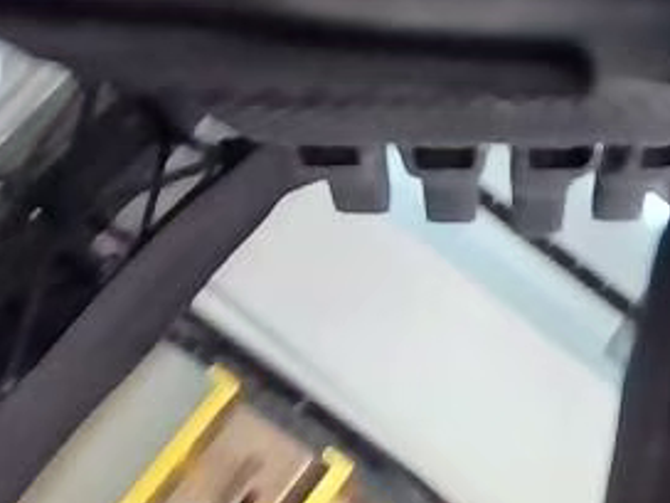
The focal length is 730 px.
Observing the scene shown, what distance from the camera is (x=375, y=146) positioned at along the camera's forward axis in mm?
99

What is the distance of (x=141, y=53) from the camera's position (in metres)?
0.058

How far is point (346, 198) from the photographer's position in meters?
0.125

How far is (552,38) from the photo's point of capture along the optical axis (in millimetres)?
50

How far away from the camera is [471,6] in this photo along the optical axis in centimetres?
4.9

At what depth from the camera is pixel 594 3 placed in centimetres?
4.7

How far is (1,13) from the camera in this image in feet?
0.186

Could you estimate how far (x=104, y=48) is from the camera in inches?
2.28

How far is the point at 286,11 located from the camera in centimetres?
5.2
